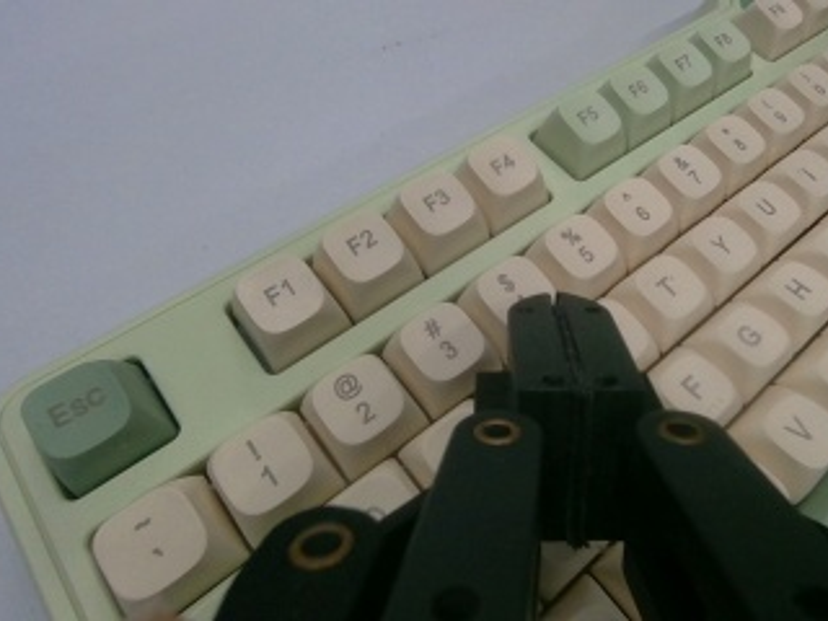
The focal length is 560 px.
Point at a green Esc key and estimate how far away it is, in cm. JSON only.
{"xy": [99, 420], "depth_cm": 9.4}
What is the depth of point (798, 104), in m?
0.159
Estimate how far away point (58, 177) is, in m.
0.174
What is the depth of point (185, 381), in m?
0.108
